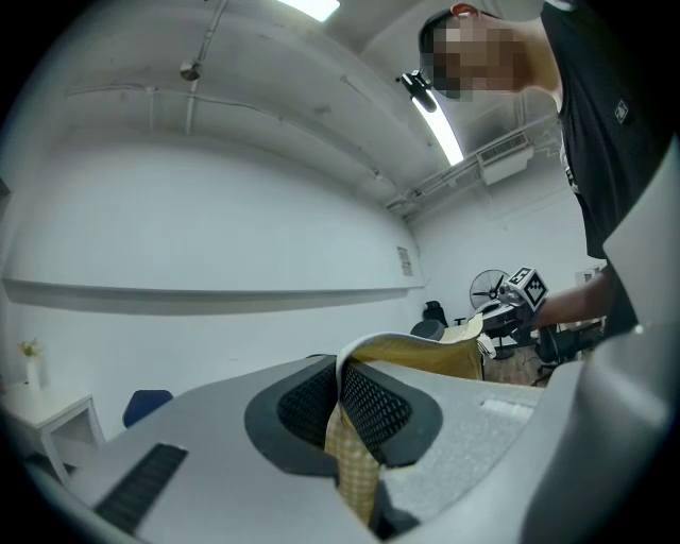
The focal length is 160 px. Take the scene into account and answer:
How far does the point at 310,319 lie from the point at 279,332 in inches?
12.82

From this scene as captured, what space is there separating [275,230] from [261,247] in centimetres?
22.6

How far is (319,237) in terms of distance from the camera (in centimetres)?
171.2

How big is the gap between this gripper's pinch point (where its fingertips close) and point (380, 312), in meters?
2.207

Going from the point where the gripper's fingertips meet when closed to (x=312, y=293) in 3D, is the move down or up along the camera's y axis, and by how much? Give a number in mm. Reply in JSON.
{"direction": "down", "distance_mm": 161}

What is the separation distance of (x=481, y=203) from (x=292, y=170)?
3297 mm

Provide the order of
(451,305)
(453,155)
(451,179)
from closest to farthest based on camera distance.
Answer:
(453,155) → (451,179) → (451,305)

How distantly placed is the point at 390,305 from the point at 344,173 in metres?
2.114

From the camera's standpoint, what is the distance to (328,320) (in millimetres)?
1638

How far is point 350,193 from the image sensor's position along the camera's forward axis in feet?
7.719

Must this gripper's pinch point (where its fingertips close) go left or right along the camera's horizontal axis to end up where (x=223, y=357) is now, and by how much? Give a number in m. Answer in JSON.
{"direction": "left", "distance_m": 0.881}

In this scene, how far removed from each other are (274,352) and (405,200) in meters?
3.167

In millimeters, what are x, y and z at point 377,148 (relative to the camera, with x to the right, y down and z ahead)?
(547, -1826, 1976)

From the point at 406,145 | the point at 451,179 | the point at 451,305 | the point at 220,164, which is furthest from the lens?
the point at 451,305

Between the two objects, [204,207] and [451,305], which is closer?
[204,207]

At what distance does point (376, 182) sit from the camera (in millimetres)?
2339

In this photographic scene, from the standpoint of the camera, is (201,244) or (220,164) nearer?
(201,244)

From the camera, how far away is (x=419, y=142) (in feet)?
6.118

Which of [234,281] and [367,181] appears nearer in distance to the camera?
[234,281]

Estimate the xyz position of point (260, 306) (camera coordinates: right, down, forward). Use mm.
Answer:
(-671, 286, 1263)

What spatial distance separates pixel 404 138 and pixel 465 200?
1.775 metres

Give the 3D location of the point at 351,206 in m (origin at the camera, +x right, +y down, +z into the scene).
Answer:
(0.159, -0.976, 2.262)

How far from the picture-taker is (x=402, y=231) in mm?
3157

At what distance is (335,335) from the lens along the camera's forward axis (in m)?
1.636

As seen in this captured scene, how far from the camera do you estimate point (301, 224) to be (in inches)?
63.19

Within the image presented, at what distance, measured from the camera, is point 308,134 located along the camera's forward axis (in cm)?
144.1

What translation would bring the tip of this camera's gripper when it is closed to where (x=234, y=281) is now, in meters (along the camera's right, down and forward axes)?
(-0.796, 0.008, 0.960)
